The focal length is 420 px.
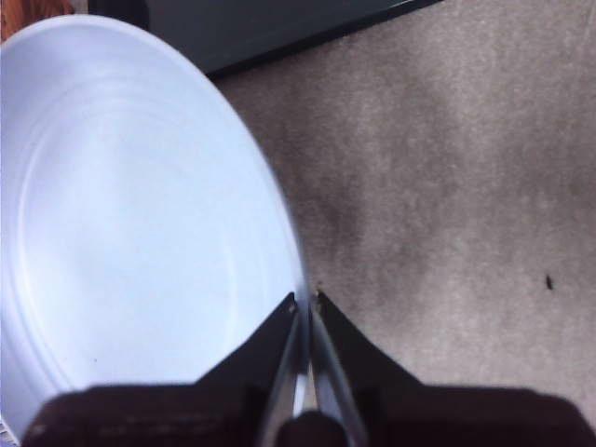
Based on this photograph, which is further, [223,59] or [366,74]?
[223,59]

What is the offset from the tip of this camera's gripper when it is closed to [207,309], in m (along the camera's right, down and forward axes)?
(-0.042, 0.007, 0.051)

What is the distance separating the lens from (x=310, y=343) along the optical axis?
11.9 centimetres

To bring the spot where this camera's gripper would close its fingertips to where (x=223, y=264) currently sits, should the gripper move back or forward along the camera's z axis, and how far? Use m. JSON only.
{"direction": "forward", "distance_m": 0.044}

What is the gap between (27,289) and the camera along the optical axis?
21.2cm

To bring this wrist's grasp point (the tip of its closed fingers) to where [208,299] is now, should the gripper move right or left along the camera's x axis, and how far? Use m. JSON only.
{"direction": "left", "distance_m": 0.041}

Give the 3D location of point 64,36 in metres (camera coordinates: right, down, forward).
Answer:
(-0.087, -0.068, 0.153)

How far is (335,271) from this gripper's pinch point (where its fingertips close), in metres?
0.089

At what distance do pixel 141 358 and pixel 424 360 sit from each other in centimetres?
12.8

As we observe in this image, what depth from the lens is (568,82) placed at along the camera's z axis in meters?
0.162

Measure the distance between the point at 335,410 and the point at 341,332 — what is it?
0.018 meters

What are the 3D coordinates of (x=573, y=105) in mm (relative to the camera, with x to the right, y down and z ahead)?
(102, -45, 161)

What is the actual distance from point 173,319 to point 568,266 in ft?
0.528

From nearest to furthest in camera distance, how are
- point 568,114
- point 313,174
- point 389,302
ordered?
point 568,114 → point 389,302 → point 313,174

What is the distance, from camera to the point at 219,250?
167 millimetres

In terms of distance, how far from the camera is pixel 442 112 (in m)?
0.186

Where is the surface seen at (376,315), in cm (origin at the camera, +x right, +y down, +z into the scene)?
(3.4, 4.4, 19.9)

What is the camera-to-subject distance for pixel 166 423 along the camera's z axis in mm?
53

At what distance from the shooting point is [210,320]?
174mm

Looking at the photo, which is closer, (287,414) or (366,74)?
(287,414)

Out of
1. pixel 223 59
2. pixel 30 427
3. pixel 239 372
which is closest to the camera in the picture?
pixel 30 427

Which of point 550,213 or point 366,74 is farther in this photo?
point 366,74

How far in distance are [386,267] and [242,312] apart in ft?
0.237

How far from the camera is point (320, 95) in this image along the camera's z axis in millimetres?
218

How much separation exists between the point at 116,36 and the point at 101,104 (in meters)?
0.034

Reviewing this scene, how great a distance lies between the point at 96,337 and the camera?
203 millimetres

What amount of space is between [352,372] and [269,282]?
75 mm
